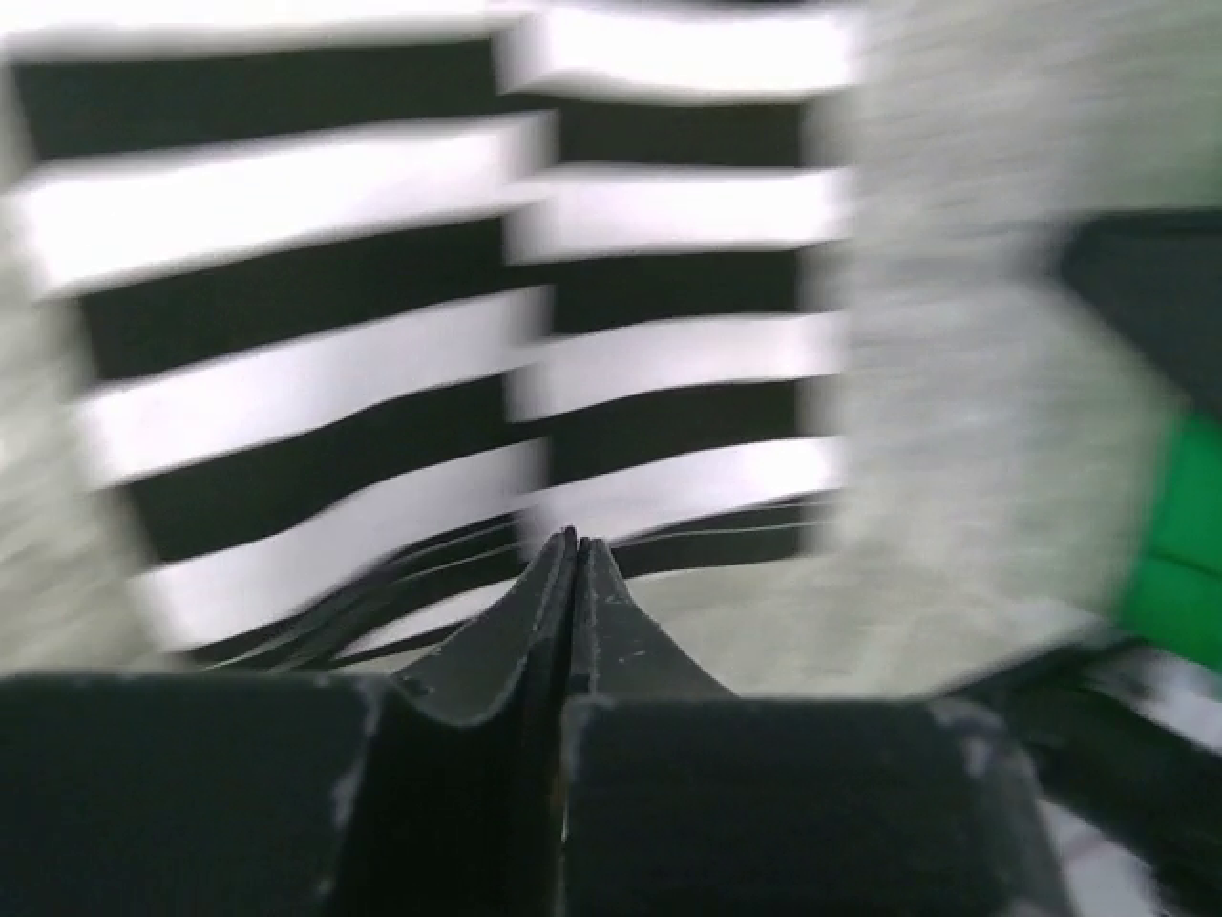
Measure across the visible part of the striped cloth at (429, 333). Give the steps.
Actual size ≈ 20.4 cm
Opposite edges: (84, 333), (839, 333)
Size in the image = 839 - 84 = 755 px
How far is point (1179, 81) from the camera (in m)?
0.296
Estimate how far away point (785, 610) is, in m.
0.273
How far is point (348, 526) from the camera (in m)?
0.184
